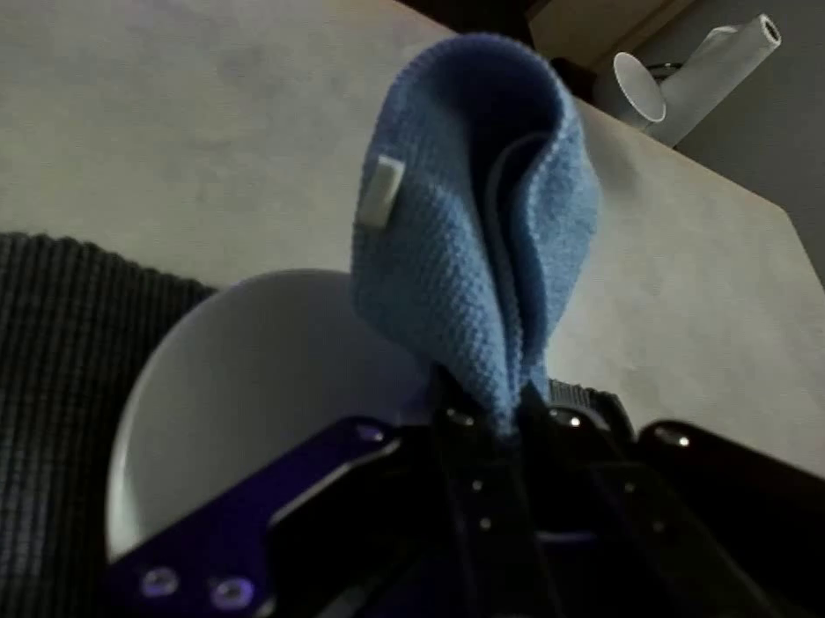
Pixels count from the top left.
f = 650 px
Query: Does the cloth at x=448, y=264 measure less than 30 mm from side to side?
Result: No.
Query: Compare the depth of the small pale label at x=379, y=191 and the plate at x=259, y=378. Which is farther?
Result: The plate.
